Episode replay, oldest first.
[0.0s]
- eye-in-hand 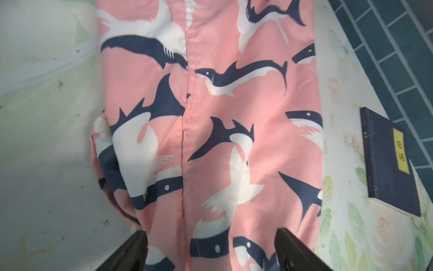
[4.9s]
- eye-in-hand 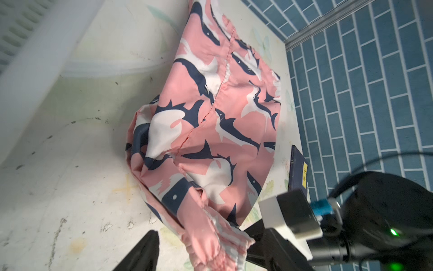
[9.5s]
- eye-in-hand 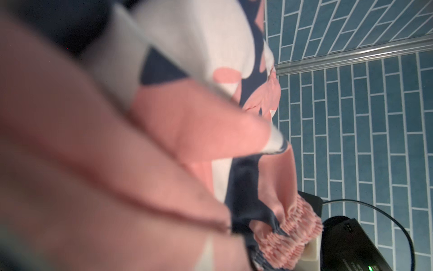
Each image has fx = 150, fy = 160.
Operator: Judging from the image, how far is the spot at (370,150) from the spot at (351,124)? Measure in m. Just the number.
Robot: 0.098
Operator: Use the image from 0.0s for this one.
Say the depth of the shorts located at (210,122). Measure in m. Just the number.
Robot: 0.160
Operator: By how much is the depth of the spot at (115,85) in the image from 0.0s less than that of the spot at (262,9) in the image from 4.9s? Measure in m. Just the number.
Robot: 0.362
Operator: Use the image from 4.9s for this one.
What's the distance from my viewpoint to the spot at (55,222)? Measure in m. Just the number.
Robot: 0.136
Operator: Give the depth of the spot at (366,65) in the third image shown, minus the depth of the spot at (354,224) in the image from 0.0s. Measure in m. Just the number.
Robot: 0.287
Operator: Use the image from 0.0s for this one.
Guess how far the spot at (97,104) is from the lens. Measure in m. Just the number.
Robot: 0.155
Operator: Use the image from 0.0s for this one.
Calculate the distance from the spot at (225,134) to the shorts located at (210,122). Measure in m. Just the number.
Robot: 0.021
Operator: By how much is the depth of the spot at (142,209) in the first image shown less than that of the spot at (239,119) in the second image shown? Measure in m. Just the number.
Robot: 0.172
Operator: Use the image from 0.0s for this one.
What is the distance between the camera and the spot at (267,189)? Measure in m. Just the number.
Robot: 0.158
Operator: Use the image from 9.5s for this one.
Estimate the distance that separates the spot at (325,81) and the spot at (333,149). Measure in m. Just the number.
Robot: 0.237
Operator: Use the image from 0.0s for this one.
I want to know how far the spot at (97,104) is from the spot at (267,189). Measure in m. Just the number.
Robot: 0.195
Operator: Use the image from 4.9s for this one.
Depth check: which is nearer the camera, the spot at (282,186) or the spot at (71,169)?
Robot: spot at (71,169)
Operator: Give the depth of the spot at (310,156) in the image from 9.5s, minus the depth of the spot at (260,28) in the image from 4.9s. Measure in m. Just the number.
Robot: 0.094
